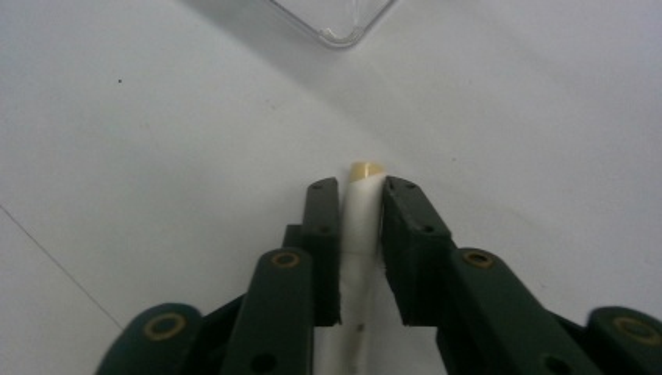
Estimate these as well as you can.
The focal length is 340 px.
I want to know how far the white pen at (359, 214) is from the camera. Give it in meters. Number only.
0.090
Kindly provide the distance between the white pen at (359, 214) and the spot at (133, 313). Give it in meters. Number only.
0.081
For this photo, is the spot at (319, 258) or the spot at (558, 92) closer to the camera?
spot at (319, 258)
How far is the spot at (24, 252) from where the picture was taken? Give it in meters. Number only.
0.114
